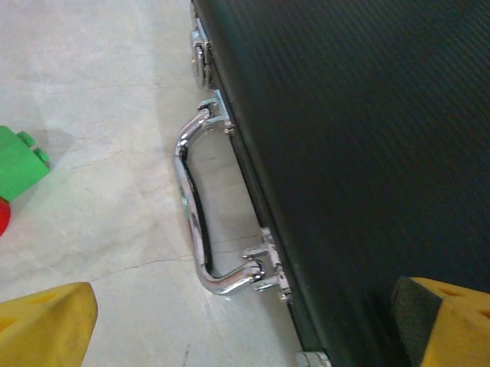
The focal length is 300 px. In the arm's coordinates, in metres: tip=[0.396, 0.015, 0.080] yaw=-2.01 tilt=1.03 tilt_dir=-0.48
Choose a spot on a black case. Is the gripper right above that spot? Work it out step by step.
Black case: pixel (367, 114)
Going straight down, the gripper lands at: (237, 326)
Gap right in the picture ≈ 0.056 m
Gap up in the picture ≈ 0.079 m
Picture right, in the arm's axes = (cos(yaw), sin(yaw)) = (cos(-2.01), sin(-2.01)) = (-0.425, -0.905)
Picture up, in the arm's axes = (-sin(yaw), cos(yaw)) = (0.905, -0.425)
Move = gap right × picture right + gap up × picture up = 0.056 × (-0.425, -0.905) + 0.079 × (0.905, -0.425) = (0.048, -0.084) m
Target = tip + move = (0.396, 0.015) + (0.048, -0.084) = (0.444, -0.069) m
Length of the move = √(0.048² + (-0.084)²) = 0.097 m
Lined up (within 0.02 m)? 0.097 ≥ 0.02, so no
